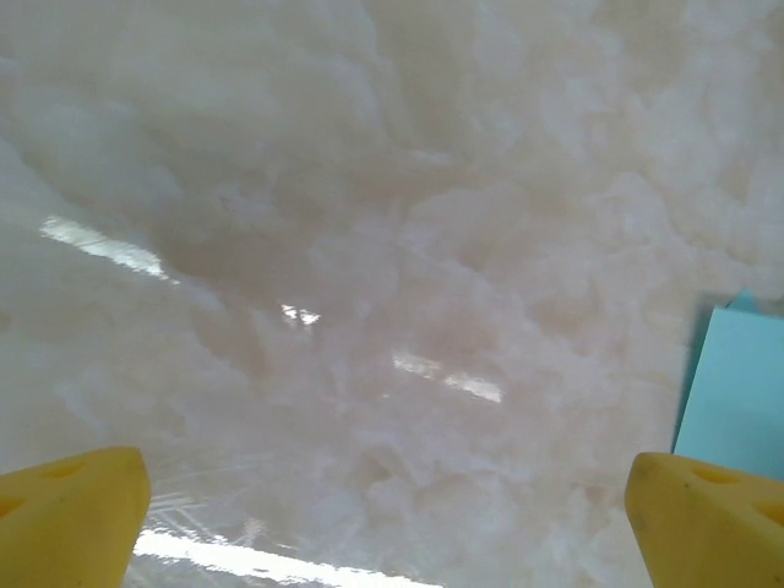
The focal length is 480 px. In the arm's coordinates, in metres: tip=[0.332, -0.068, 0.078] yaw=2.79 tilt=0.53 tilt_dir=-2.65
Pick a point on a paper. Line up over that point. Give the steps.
Paper: at (733, 415)
Going straight down, the gripper lands at: (312, 391)
Error right in the image ≈ 0.190 m
Error up in the image ≈ -0.026 m
Image right, in the arm's axes = (cos(yaw), sin(yaw)) = (cos(2.79), sin(2.79)) = (-0.939, 0.344)
Image up, in the arm's axes = (-sin(yaw), cos(yaw)) = (-0.344, -0.939)
Move = error right × image right + error up × image up = 0.190 × (-0.939, 0.344) + (-0.026) × (-0.344, -0.939) = (-0.169, 0.090) m
Goal = tip + move = (0.332, -0.068) + (-0.169, 0.090) = (0.163, 0.022) m
Length of the move = √((-0.169)² + 0.090²) = 0.191 m
Already lined up (within 0.02 m)? 0.191 ≥ 0.02, so no
